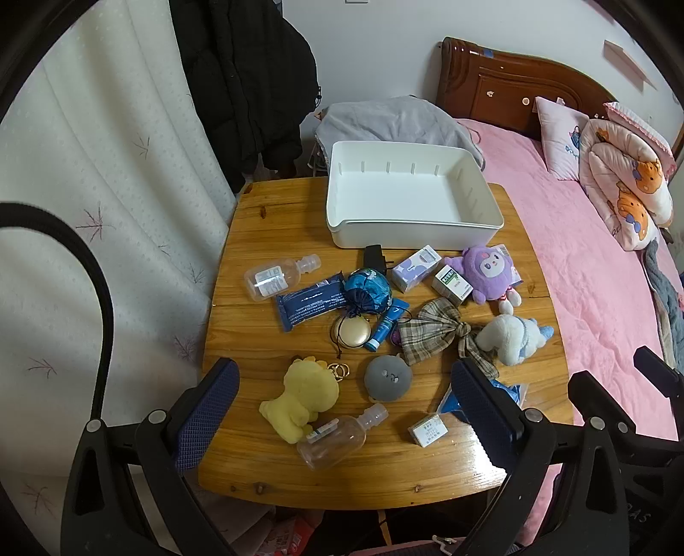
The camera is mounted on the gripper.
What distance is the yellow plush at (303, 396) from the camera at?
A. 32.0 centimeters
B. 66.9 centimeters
A. 32.0 centimeters

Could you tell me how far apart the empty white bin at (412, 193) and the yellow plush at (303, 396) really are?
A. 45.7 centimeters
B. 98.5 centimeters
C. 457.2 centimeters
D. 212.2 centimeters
A. 45.7 centimeters

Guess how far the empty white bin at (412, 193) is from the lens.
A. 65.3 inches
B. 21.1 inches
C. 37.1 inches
B. 21.1 inches

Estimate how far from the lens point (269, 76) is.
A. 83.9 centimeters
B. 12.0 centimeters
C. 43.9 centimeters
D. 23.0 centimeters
C. 43.9 centimeters

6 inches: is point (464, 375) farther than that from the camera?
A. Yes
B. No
B. No

